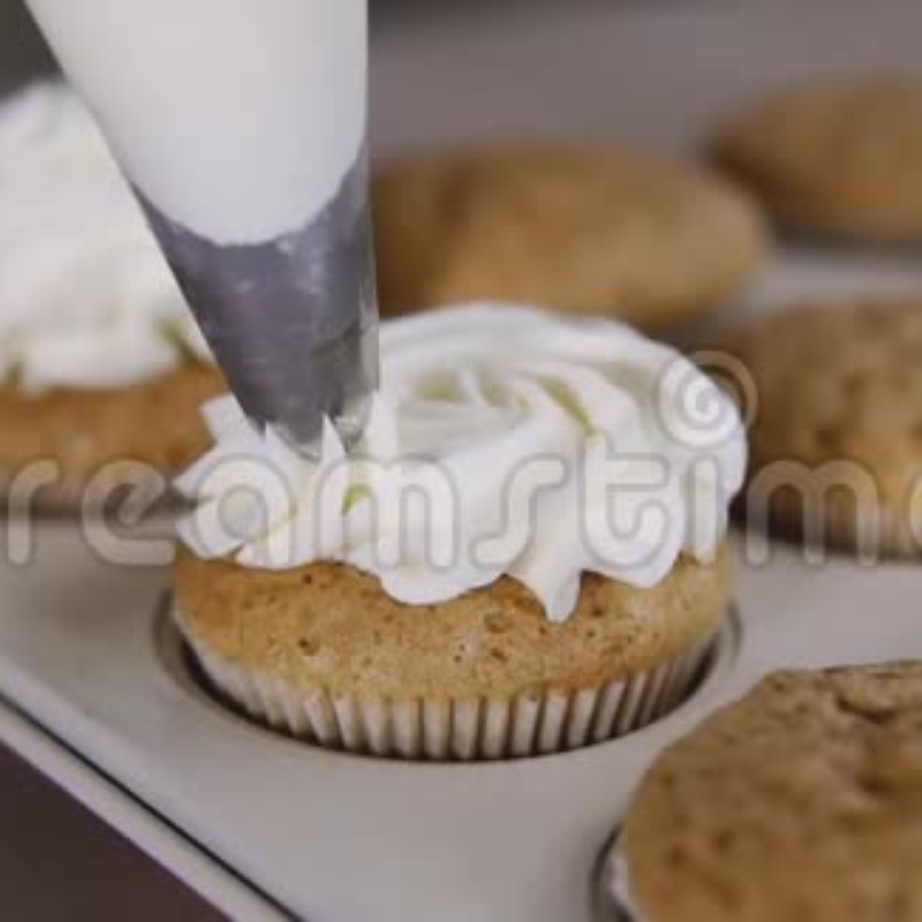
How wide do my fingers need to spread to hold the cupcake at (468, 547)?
around 7.5 cm
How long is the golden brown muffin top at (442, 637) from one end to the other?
around 6.7 cm
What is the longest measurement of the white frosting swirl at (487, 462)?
around 7.2 cm
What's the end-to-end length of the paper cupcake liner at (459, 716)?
around 6.1 cm
